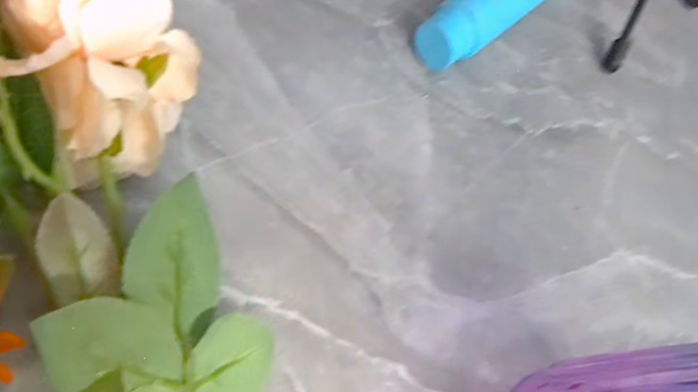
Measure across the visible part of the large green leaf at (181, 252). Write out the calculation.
Physical size ≈ 3.2 cm
Edge pixels: (139, 224), (220, 278)
Size in pixels = √((220 − 139)² + (278 − 224)²) = 97 px
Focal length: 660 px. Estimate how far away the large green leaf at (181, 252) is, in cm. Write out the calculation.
Depth = focal length × physical size ÷ size in pixels = 660 × 3.2 ÷ 97 = 21.8 cm
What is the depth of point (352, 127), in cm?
31.3
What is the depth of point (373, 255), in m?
0.292
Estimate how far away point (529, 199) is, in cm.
35.9
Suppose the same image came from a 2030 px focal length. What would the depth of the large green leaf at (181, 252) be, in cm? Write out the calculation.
Depth = focal length × physical size ÷ size in pixels = 2030 × 3.2 ÷ 97 = 67.0 cm
